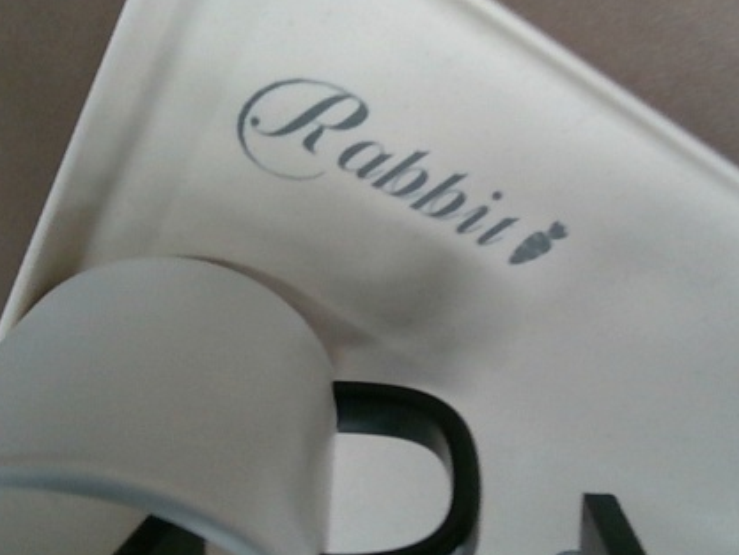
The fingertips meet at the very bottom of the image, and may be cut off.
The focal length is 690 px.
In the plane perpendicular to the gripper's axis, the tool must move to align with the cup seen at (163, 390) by 38 mm left and 45 mm up.
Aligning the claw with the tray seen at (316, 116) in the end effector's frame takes 18 mm left and 100 mm up.
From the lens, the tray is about 163 mm away.
